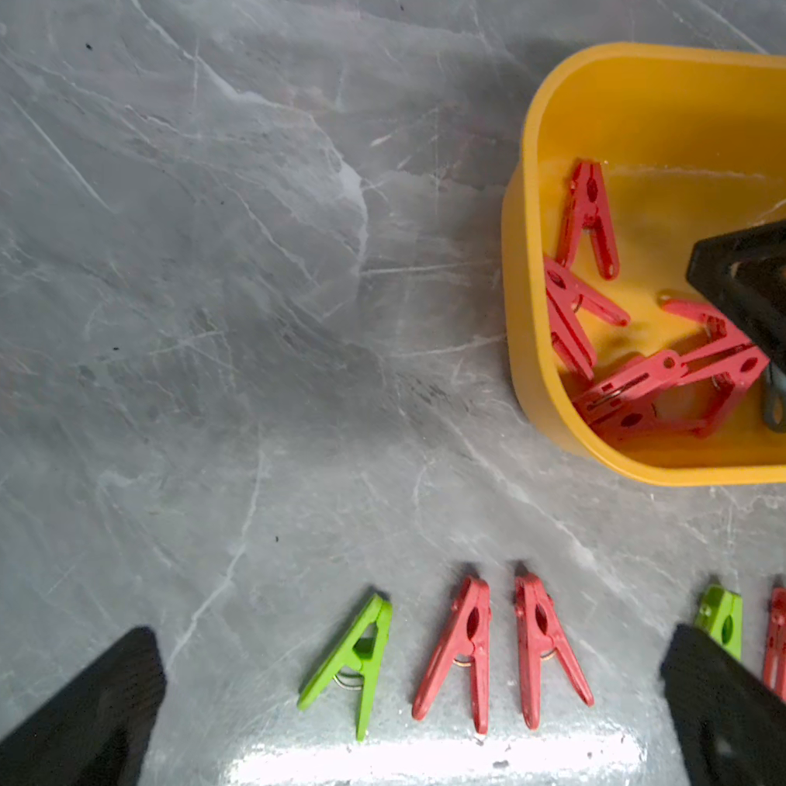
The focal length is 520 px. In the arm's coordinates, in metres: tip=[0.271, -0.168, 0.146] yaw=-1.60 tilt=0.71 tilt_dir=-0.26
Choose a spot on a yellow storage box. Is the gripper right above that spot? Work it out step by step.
Yellow storage box: at (534, 293)
Where the gripper would land: (367, 555)
Offset right in the image ≈ 0.052 m
Offset up in the image ≈ 0.091 m
Image right, in the arm's axes = (cos(yaw), sin(yaw)) = (cos(-1.60), sin(-1.60)) = (-0.029, -1.000)
Image up, in the arm's axes = (-sin(yaw), cos(yaw)) = (1.000, -0.029)
Move = offset right × image right + offset up × image up = 0.052 × (-0.029, -1.000) + 0.091 × (1.000, -0.029) = (0.089, -0.055) m
New position = tip + move = (0.271, -0.168) + (0.089, -0.055) = (0.360, -0.223) m
Length of the move = √(0.089² + (-0.055)²) = 0.105 m
Lined up (within 0.02 m)? 0.105 ≥ 0.02, so no
